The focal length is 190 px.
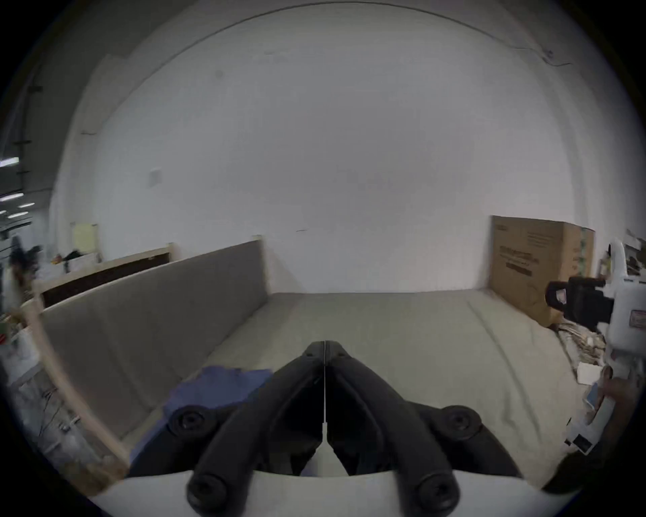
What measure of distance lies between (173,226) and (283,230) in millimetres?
1008

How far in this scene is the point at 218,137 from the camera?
3.438 ft

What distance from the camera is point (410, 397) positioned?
0.38 metres

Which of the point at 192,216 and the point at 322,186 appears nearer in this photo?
the point at 322,186

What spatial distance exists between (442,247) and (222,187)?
4.816ft

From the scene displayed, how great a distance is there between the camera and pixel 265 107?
0.97 m

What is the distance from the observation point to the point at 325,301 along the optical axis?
1042 millimetres

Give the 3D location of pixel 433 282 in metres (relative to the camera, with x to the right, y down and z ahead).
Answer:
(0.685, 0.145, 1.057)

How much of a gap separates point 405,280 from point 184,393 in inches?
46.49

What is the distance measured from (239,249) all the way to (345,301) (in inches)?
24.28

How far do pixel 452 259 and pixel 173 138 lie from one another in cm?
233.0

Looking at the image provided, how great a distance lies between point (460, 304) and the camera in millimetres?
838

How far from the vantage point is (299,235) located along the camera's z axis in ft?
3.68

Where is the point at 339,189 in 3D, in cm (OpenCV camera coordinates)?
(9.0, -39.6, 103.1)

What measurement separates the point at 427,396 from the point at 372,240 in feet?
2.75

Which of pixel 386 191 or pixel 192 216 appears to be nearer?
pixel 386 191

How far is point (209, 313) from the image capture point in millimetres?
618

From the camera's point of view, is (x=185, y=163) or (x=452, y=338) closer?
(x=452, y=338)

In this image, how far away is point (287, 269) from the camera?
117.8cm

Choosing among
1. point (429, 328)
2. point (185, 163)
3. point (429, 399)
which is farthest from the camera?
point (185, 163)

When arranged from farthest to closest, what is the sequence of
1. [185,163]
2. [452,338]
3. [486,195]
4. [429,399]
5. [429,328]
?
1. [185,163]
2. [486,195]
3. [429,328]
4. [452,338]
5. [429,399]

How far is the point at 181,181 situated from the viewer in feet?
3.79

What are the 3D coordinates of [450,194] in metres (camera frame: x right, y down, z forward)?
(0.755, -0.385, 0.936)
